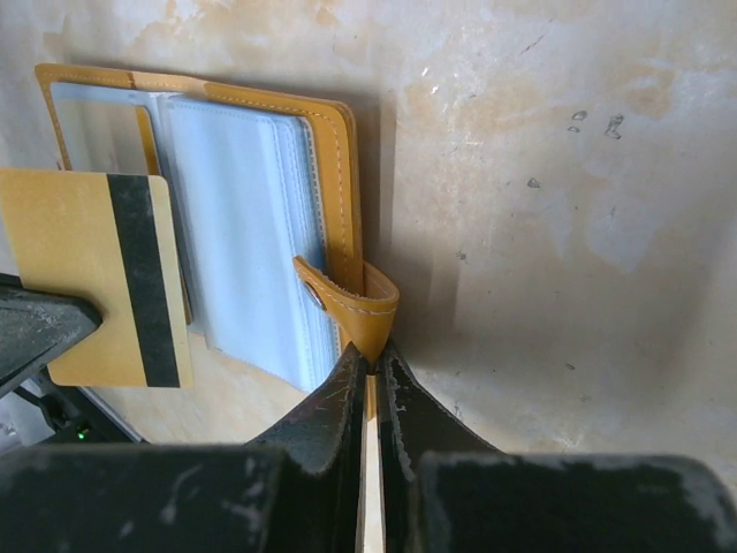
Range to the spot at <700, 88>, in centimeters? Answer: About 7.8 cm
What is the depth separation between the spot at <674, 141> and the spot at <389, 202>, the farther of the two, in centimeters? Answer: About 4.5 cm
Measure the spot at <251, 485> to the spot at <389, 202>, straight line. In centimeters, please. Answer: About 10.3 cm
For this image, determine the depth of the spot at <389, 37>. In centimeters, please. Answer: About 11.1 cm
